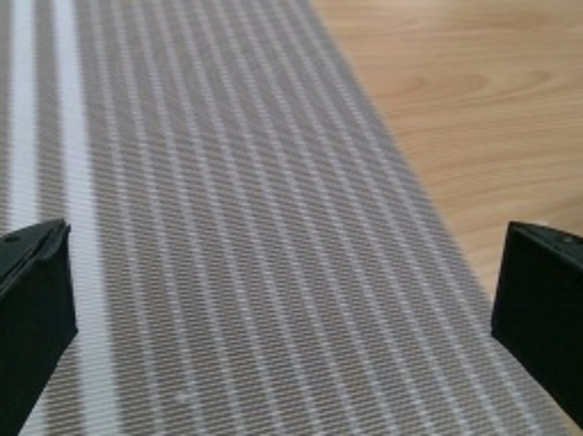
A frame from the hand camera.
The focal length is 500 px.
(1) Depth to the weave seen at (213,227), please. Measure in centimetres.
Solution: 20.7 centimetres
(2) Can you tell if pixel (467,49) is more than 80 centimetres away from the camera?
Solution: no
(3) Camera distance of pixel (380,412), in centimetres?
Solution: 17.5 centimetres
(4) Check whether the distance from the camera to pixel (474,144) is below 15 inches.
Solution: yes
